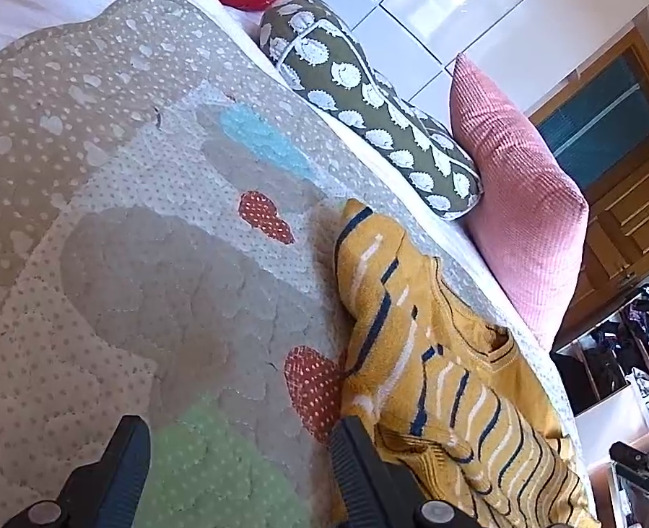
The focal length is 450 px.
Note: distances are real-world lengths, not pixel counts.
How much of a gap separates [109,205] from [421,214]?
478 millimetres

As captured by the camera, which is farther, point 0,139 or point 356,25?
point 356,25

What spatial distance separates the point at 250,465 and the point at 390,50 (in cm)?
207.4

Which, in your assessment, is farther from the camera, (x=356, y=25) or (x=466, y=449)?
(x=356, y=25)

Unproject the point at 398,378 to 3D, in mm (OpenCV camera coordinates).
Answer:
(41, 61, 232)

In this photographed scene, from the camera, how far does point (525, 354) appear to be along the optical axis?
0.613 metres

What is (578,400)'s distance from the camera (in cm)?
194.4

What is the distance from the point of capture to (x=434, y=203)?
26.35 inches

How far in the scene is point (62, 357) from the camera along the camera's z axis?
12.4cm

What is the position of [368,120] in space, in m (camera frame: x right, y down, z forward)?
(0.062, -0.187, 0.558)

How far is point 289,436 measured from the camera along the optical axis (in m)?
0.183

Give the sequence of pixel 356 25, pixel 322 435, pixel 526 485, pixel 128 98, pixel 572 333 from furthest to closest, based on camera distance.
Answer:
1. pixel 572 333
2. pixel 356 25
3. pixel 526 485
4. pixel 128 98
5. pixel 322 435

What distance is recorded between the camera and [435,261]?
1.364 feet

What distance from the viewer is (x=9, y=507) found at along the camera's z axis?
0.080 meters

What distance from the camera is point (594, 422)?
1540 mm

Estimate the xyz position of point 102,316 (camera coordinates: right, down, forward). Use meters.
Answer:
(-0.080, 0.018, 0.146)

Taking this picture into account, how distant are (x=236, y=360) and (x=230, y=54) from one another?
12.87 inches

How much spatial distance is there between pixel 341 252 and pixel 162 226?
0.385 feet

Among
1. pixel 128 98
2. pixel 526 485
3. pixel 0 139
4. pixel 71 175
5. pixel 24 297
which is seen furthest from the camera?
pixel 526 485

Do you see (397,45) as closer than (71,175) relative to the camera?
No

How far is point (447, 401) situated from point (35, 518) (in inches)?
9.19

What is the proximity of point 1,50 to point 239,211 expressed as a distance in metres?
0.170

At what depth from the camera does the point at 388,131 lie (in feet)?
1.892
